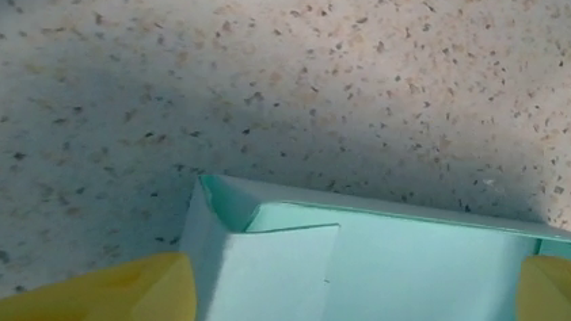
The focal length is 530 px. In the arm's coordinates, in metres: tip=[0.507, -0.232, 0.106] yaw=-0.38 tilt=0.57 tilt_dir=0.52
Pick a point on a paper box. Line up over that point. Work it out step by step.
Paper box: at (345, 304)
Where the gripper would land: (295, 219)
Offset right in the image ≈ 0.032 m
Offset up in the image ≈ -0.047 m
Image right, in the arm's axes = (cos(yaw), sin(yaw)) = (cos(-0.38), sin(-0.38)) = (0.929, -0.371)
Image up, in the arm's axes = (-sin(yaw), cos(yaw)) = (0.371, 0.929)
Move = offset right · image right + offset up · image up = 0.032 · (0.929, -0.371) + (-0.047) · (0.371, 0.929) = (0.012, -0.056) m
Goal = tip + move = (0.507, -0.232) + (0.012, -0.056) = (0.519, -0.288) m
Distance to move = √(0.012² + (-0.056)²) = 0.057 m
Lined up to begin with (within 0.02 m)? 0.057 ≥ 0.02, so no
